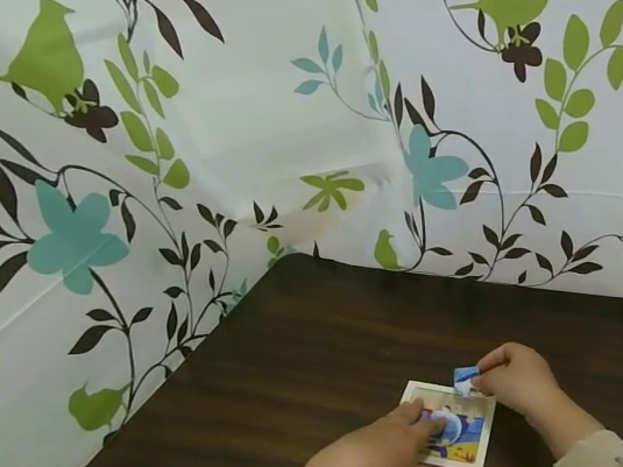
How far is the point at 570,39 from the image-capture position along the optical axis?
0.471 metres

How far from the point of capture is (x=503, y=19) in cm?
48.5

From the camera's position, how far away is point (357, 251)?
83.7cm

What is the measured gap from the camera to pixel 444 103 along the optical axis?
55.8 centimetres

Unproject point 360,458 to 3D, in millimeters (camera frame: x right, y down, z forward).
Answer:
(42, 211, 465)

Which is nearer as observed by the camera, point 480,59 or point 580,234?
point 480,59

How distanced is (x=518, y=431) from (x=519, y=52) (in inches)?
18.15

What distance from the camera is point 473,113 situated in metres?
0.555

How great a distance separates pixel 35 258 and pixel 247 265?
36.3 cm

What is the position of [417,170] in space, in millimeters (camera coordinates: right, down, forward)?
(127, -84, 634)

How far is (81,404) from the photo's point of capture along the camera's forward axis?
2.030ft

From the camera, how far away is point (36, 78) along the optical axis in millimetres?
458

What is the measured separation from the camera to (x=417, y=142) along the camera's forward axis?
0.602 meters

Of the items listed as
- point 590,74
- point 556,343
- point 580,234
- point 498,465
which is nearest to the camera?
point 590,74

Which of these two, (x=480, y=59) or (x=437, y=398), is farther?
(x=437, y=398)

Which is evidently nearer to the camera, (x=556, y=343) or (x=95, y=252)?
(x=95, y=252)

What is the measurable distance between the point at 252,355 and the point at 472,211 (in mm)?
364

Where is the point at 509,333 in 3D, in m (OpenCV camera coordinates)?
(0.275, 0.159, 0.719)

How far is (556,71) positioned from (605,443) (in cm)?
38.8

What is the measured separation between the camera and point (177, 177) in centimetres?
60.5

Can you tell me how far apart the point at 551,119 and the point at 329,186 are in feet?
1.114

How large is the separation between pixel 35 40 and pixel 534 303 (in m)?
0.677

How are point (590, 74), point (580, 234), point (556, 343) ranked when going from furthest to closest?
1. point (556, 343)
2. point (580, 234)
3. point (590, 74)
